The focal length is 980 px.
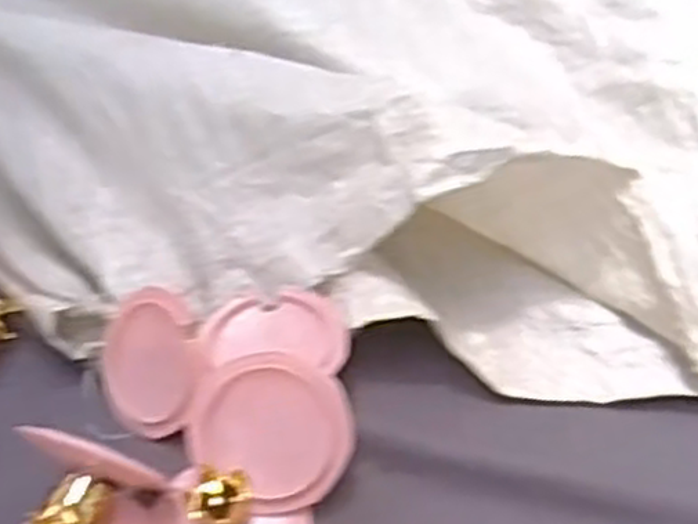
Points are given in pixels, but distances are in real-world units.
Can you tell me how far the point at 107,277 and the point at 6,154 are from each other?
110mm

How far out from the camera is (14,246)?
585 mm

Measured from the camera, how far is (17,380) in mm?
545

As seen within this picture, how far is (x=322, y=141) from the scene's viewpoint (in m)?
0.541

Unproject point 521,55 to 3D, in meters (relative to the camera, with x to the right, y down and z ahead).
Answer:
(0.113, -0.131, 0.634)

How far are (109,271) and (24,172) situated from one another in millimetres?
89

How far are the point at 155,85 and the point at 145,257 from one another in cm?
9.6

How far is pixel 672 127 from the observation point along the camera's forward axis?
56.6 cm

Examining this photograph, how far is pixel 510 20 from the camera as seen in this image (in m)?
0.645

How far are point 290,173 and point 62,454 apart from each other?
0.190m

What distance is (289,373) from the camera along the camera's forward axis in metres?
0.467

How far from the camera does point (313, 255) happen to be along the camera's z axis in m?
0.536

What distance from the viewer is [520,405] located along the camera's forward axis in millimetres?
498

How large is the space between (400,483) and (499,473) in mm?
50

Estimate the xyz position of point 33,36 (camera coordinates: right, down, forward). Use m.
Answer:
(-0.180, -0.129, 0.598)

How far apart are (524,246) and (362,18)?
7.62 inches

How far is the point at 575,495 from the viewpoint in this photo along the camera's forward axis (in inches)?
18.49

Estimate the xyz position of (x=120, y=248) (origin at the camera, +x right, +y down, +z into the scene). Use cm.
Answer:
(-12.6, -0.7, 56.8)
